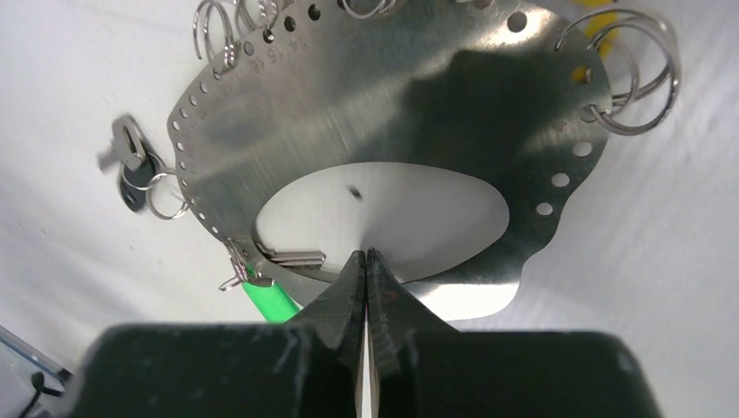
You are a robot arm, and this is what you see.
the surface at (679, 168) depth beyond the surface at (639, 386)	6 centimeters.
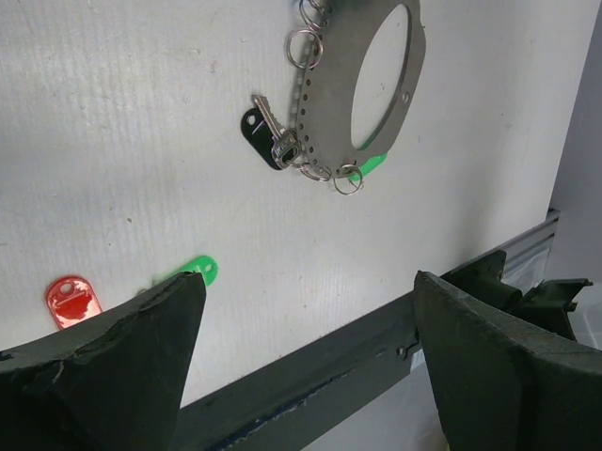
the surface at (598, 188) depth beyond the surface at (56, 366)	58 centimeters.
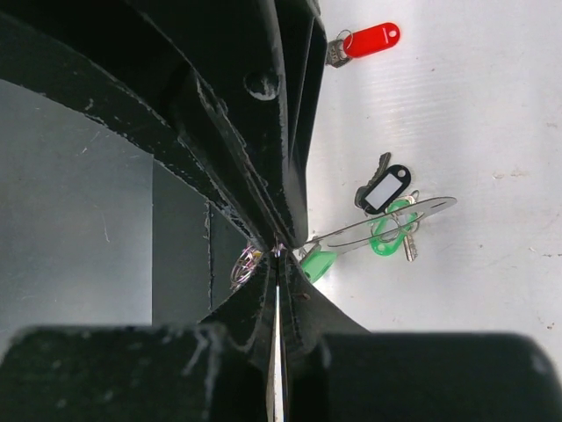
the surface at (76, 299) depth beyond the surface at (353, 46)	9 centimeters.
